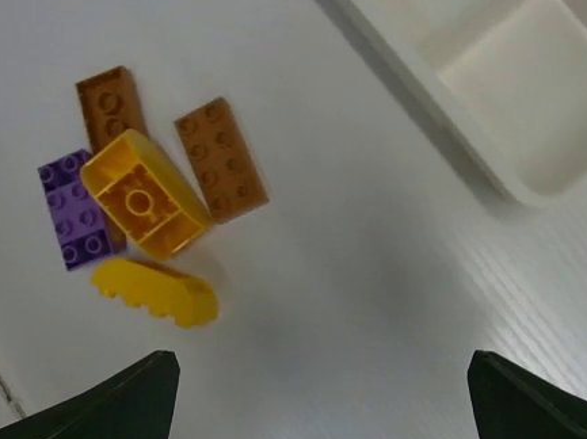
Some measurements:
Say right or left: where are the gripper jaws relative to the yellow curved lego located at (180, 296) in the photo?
Right
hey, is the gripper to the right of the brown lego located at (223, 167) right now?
Yes
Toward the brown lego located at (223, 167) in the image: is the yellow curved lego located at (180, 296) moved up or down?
Up
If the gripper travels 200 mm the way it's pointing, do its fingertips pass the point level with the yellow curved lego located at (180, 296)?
Yes
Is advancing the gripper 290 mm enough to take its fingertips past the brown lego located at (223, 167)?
Yes
